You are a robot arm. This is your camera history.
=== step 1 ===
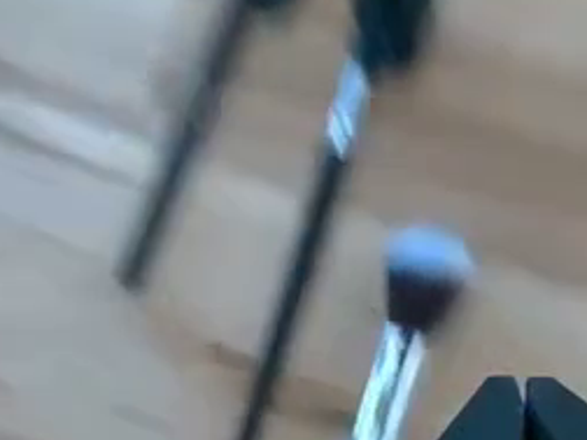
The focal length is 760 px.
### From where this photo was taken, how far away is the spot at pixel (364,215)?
19.7 cm.

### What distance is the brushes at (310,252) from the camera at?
20.1 cm.

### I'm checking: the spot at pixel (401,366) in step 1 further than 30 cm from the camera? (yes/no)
No.

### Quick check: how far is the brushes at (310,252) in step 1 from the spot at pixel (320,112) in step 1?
3.6 cm.

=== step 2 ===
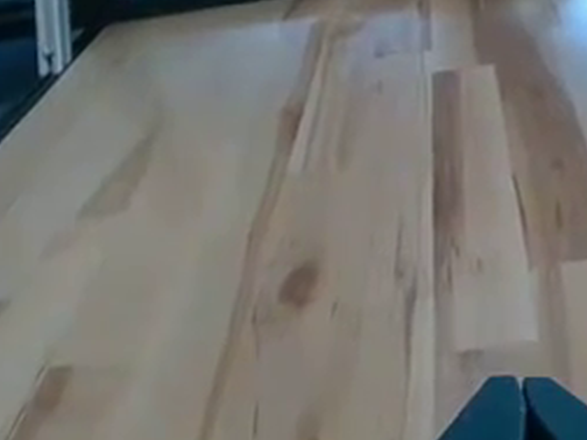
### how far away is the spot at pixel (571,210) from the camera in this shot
35.4 cm.

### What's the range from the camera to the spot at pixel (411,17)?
61.5 cm.

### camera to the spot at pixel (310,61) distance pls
58.6 cm.

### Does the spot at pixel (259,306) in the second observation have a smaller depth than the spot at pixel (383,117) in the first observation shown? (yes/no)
No.

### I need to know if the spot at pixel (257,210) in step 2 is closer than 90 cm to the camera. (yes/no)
Yes.

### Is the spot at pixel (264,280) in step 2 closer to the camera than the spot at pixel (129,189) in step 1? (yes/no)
No.

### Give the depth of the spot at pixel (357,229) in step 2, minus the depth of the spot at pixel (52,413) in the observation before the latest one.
16.9 cm.

